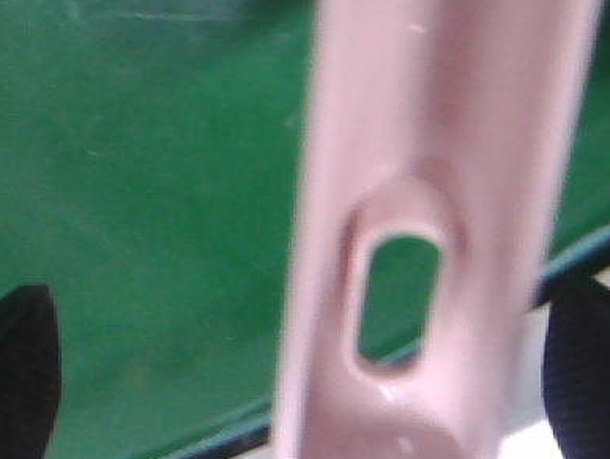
the depth at the spot at (237,328) (cm)? 24cm
the depth at the spot at (166,300) (cm)? 24cm
the depth at the spot at (481,152) (cm)? 12cm
the depth at the spot at (260,215) (cm)? 21cm
the depth at the spot at (451,49) (cm)? 11cm
the depth at the spot at (450,172) (cm)? 12cm
I want to know how far the spot at (352,391) is from the camera. Report lengths in cm. 12cm
Based on this photo, what's the distance between the spot at (481,152) and the spot at (237,328) (cm)? 14cm
